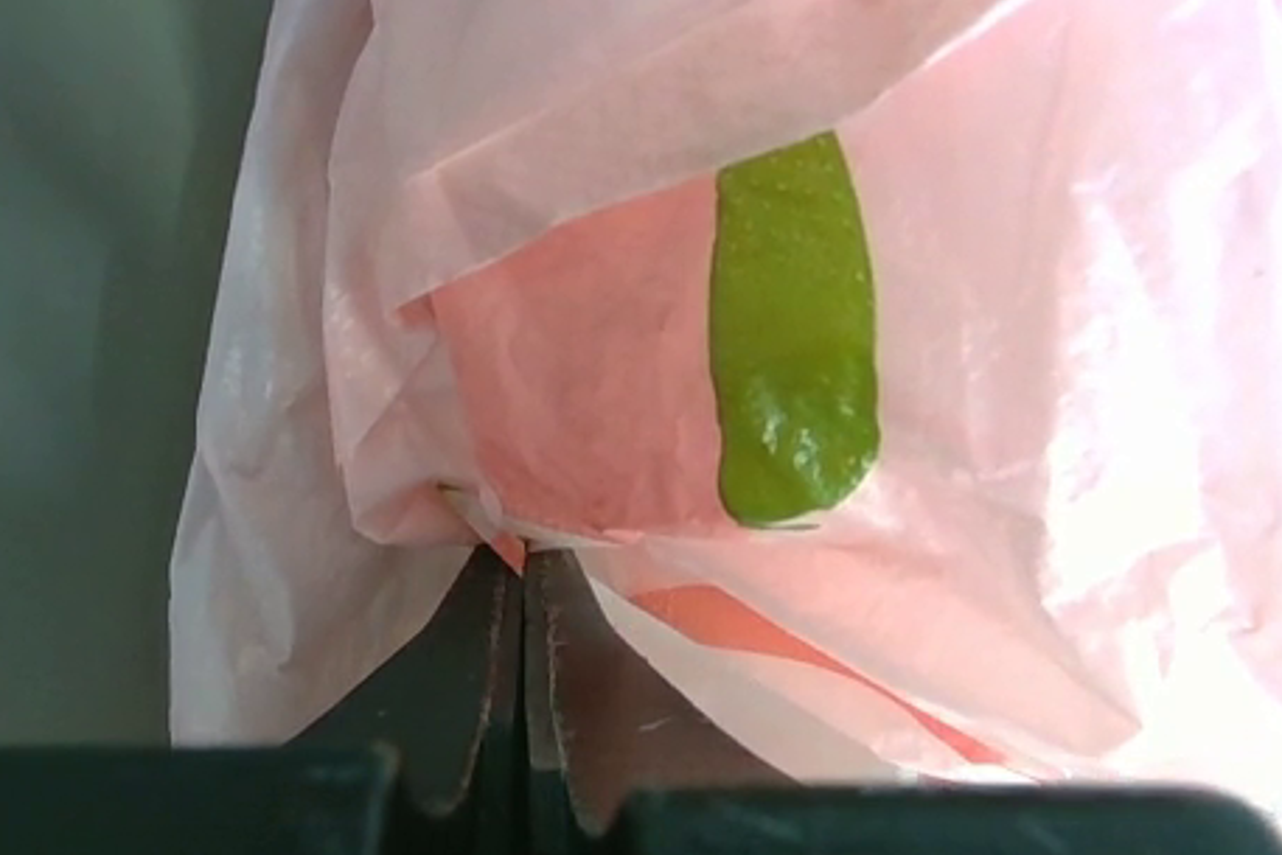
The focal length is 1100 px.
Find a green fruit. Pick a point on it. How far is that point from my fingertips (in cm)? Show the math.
Where the fingertips would meet: at (517, 564), depth: about 14.9 cm
Green fruit: at (798, 337), depth: about 15.2 cm
Forward = object depth - fingertip depth = 15.2 - 14.9 = 0.3 cm
Right of the fingertips: about 3.9 cm
Down from the fingertips: about -3.1 cm
Straight-line distance = sqrt(forward^2 + right^2 + down^2) = sqrt(0.3^2 + 3.9^2 + (-3.1)^2) = 5.0 cm
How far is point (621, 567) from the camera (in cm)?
15.2
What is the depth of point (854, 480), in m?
0.157
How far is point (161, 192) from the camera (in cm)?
12.9
